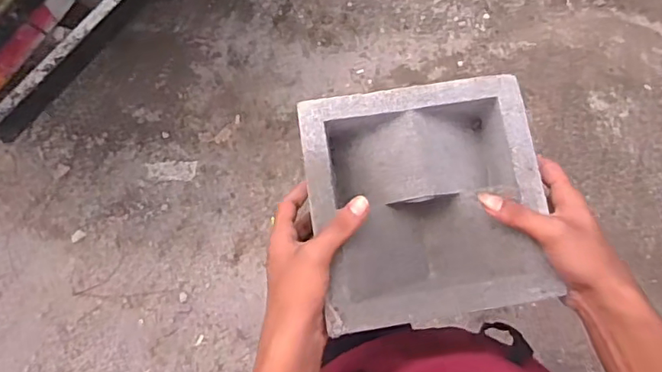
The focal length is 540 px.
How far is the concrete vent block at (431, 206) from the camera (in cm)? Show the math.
Endpoints: (310, 221), (544, 185)
True span ≈ 21.3 cm
Apparent span = √((544 - 310)² + (221 - 185)²) = 237 px
Distance from the camera = focal length × true span / apparent span = 540 × 21.3 / 237 = 48.5 cm
